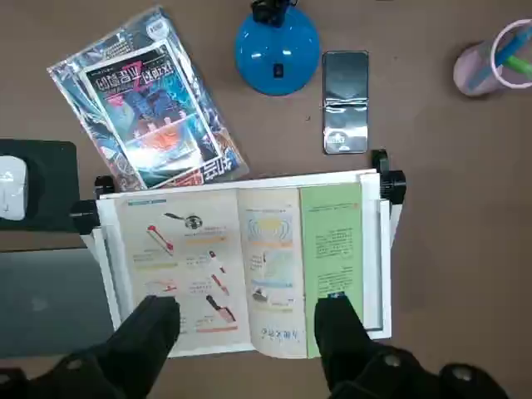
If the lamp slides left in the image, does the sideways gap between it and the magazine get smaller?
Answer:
Yes
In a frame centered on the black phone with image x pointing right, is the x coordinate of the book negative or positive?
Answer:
Negative
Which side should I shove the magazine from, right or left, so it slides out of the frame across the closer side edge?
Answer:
Right
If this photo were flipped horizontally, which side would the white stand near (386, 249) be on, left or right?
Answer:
Left
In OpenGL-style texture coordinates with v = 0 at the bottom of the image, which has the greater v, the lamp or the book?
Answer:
The lamp
